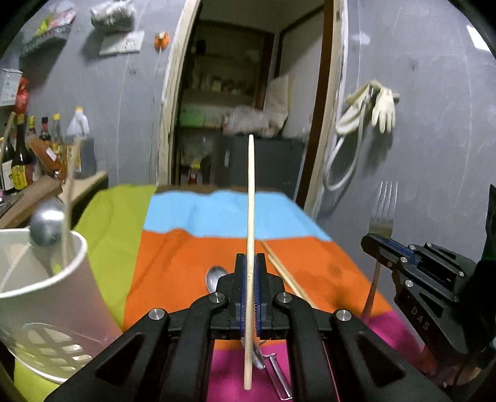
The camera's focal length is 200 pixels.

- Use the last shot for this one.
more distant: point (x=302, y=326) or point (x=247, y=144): Point (x=247, y=144)
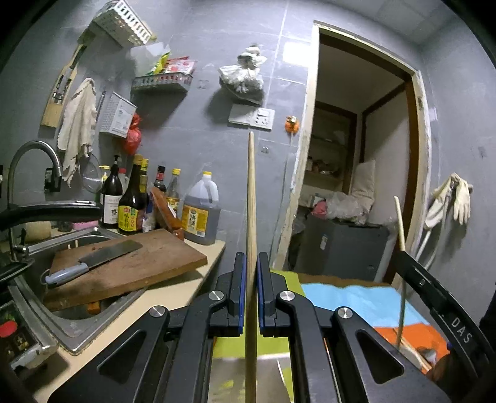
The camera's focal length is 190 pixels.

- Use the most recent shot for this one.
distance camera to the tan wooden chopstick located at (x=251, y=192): 15.2 cm
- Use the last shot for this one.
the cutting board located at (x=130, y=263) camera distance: 33.4 cm
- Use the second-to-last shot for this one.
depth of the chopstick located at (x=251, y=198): 14.1 cm
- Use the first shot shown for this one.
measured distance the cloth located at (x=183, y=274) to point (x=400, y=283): 23.3 cm
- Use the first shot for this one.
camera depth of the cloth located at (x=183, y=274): 22.7 cm
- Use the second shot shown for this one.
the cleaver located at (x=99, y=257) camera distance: 32.1 cm
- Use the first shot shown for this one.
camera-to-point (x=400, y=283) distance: 9.5 cm
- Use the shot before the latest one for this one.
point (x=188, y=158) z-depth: 186.8 cm
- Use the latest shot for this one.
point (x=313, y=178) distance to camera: 199.0 cm
